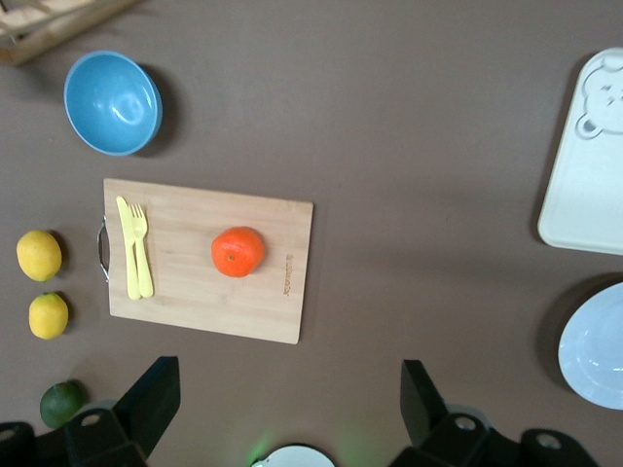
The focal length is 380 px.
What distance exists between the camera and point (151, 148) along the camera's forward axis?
0.574 m

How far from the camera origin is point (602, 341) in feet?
1.889

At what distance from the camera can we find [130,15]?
0.530 metres

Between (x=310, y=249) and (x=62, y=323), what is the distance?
1.458ft

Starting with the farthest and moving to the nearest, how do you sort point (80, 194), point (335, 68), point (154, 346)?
point (154, 346) → point (80, 194) → point (335, 68)

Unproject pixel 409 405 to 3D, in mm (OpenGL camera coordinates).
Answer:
(35, -61, -137)

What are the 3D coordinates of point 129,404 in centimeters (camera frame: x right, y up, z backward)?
(-5.8, -5.2, -11.7)

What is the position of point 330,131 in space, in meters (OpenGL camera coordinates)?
(0.023, 0.153, -0.544)

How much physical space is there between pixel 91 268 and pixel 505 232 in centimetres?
66.9

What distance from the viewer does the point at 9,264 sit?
65.0 centimetres

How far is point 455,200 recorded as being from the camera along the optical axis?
55.3cm

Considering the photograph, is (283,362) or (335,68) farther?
(283,362)

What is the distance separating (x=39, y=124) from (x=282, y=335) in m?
0.507

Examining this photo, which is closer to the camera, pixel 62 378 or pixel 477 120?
pixel 477 120

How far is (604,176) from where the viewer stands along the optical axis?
20.56 inches

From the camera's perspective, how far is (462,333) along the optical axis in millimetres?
603

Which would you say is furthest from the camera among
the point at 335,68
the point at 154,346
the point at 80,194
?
the point at 154,346

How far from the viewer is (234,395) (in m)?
0.674

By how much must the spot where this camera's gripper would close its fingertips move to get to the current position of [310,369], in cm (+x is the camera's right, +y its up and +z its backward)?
(0.3, -16.3, -48.2)

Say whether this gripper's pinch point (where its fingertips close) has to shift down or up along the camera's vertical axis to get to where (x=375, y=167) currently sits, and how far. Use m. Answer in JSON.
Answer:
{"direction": "up", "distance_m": 0.164}

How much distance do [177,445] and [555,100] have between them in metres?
0.856

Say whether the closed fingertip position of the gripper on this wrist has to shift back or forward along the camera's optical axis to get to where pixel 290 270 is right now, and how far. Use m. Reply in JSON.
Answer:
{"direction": "forward", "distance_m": 0.428}

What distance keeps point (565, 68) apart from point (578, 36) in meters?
0.039

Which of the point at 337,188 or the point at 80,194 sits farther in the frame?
the point at 80,194

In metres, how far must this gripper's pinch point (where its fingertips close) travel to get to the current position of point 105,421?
0.076

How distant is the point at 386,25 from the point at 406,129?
0.457 ft

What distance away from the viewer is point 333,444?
68.1 centimetres
